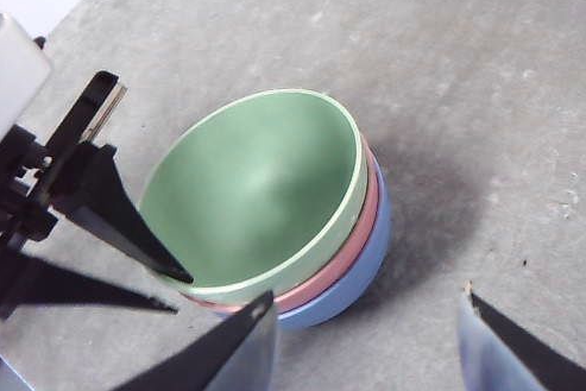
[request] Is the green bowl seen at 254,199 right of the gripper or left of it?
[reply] left
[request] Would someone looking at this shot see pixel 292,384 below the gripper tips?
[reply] yes
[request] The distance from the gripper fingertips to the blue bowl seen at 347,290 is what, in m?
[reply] about 0.197 m
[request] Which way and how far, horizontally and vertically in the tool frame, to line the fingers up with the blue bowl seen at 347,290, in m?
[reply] 0.012 m to the left, then 0.098 m down
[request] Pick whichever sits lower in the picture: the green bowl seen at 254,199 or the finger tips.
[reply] the finger tips
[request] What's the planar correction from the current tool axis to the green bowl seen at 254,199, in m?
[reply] 0.085 m to the left, then 0.073 m down
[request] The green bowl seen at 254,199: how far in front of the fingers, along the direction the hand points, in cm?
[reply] about 26.1 cm
